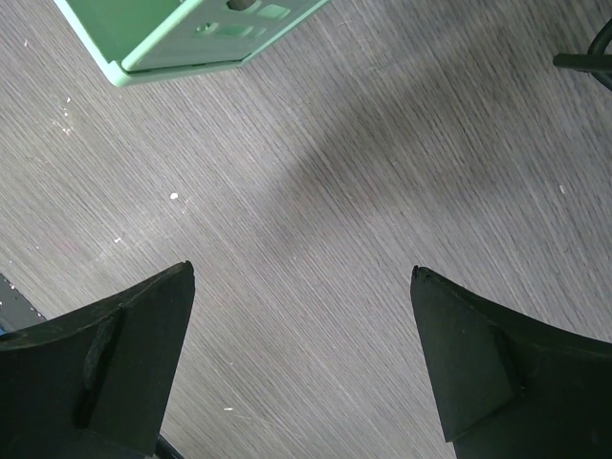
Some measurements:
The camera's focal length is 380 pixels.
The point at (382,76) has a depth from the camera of 17.0 cm.
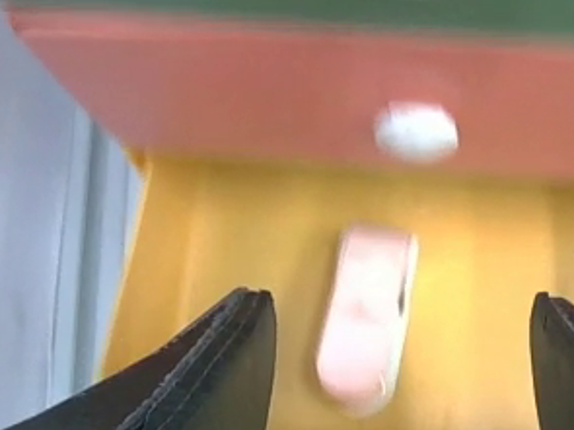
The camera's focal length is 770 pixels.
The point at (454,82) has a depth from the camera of 17.2 cm.
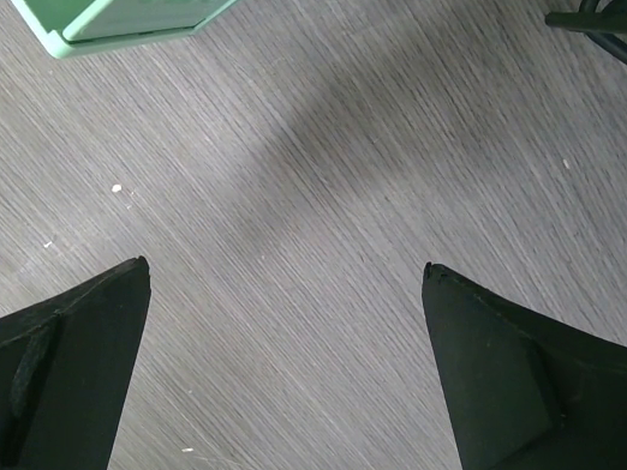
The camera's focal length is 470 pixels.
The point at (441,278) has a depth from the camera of 13.2 cm.
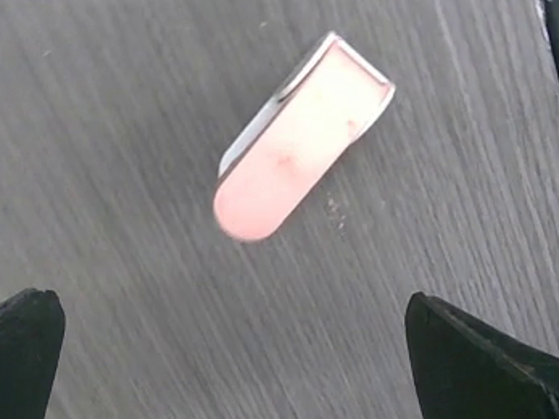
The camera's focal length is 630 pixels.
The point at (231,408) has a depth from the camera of 26.3 cm.
